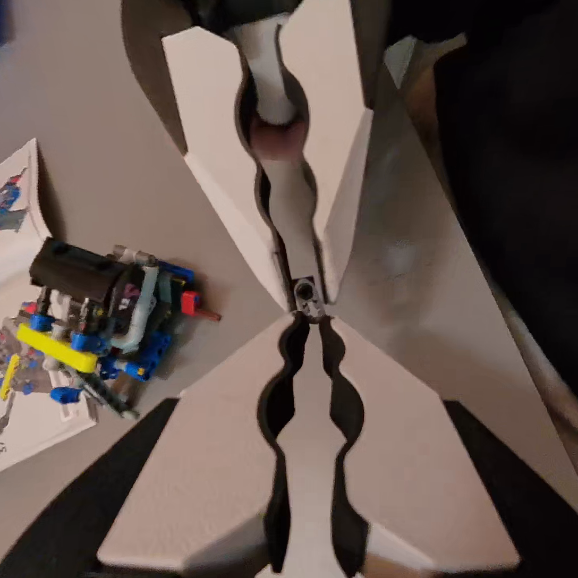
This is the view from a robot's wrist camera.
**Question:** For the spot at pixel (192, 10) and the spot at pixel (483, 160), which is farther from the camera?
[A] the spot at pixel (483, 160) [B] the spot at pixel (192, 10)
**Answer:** A

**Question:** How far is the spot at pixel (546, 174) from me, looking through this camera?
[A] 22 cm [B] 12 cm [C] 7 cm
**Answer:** A

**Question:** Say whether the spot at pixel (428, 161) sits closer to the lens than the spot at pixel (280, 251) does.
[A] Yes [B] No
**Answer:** B

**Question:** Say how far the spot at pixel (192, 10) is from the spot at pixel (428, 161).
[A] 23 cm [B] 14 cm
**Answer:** B

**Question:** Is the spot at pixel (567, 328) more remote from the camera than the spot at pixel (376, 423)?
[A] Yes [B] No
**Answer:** A

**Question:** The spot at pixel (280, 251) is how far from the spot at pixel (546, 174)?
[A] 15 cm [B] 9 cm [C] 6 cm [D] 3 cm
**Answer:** A

